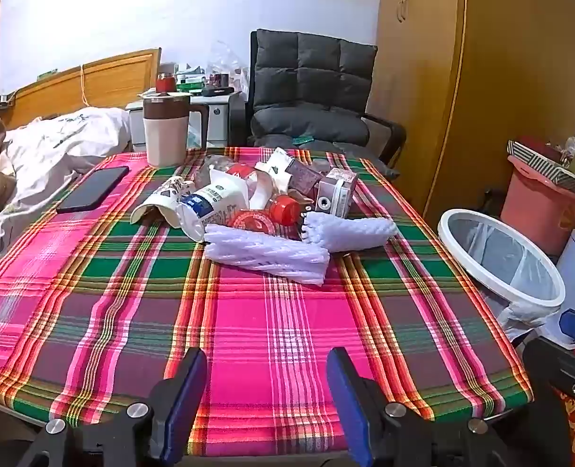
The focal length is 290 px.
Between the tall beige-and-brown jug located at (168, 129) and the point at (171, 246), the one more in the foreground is the point at (171, 246).
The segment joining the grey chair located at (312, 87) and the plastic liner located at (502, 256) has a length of 78.6 centimetres.
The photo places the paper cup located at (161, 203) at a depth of 29.8 centimetres.
